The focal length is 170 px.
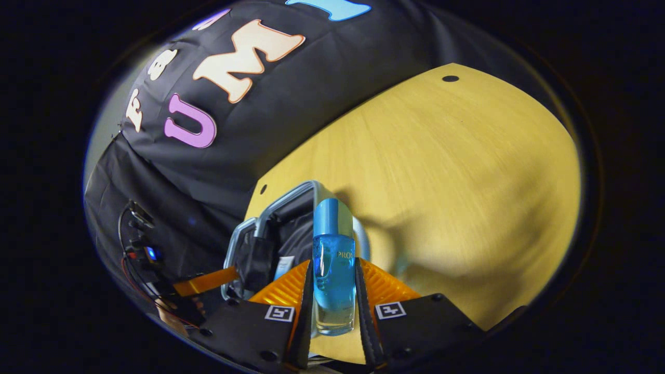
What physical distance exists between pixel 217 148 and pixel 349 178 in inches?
24.92

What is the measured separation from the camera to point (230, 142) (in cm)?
58.7

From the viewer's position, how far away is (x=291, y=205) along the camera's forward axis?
371 millimetres

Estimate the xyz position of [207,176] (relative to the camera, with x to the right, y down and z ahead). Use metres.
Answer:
(-0.691, -0.096, 0.728)

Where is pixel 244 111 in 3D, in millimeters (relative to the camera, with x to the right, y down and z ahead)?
(-323, -338, 489)

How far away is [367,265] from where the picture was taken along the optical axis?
124 millimetres

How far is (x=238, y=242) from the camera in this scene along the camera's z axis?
0.461 m

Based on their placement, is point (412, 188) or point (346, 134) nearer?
point (412, 188)

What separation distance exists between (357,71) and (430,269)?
0.611 meters

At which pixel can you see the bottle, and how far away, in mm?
(333, 269), 115 mm

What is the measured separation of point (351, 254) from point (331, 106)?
22.12 inches

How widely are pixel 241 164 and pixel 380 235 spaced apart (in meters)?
0.720

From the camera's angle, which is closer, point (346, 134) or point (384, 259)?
point (384, 259)

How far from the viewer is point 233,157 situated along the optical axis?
65.8 cm

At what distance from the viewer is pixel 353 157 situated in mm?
392

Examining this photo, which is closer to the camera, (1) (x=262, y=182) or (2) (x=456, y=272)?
(2) (x=456, y=272)

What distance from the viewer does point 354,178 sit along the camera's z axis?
35.0 cm

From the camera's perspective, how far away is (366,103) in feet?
1.621
